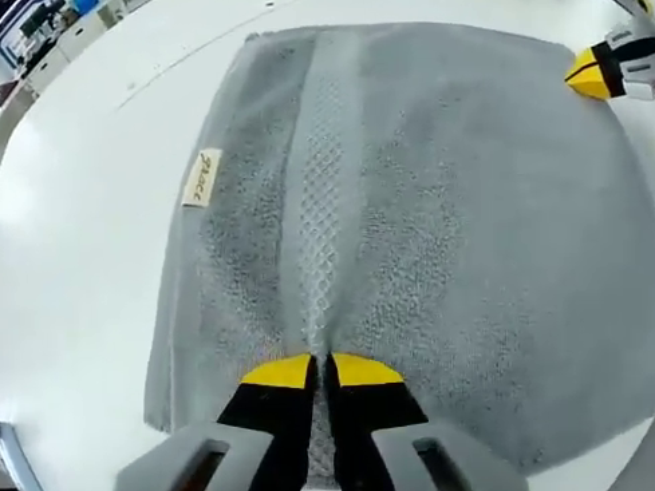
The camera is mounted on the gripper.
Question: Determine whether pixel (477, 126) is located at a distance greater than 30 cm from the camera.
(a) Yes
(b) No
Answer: b

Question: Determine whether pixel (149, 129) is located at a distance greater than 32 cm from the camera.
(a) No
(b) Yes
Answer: a

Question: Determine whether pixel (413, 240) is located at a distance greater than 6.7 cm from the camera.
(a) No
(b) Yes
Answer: b

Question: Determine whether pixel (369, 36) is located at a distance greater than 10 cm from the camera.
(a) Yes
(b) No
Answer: a

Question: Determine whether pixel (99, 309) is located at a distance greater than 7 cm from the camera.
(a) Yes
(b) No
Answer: a

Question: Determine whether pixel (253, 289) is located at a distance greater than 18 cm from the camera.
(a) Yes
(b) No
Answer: b

